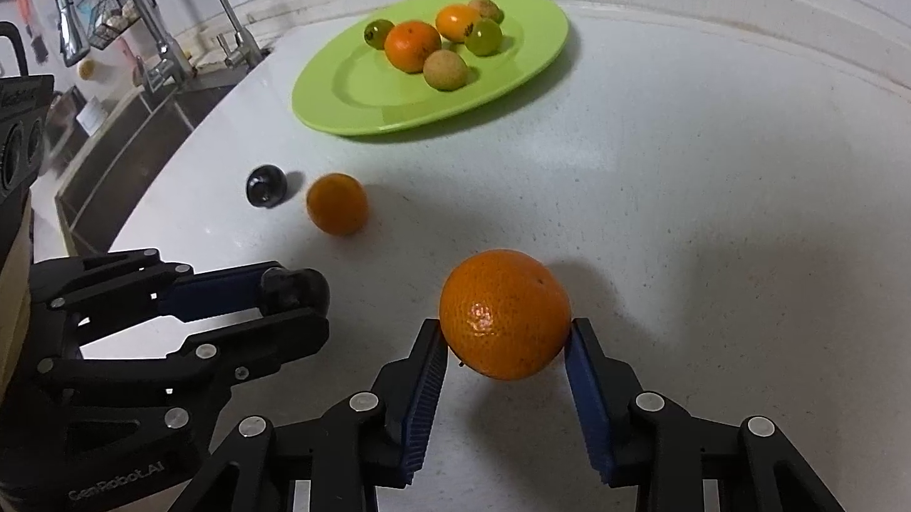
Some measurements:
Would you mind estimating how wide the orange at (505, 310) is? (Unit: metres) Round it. About 0.04 meters, judging by the image.
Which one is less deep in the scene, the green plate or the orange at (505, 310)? That's the orange.
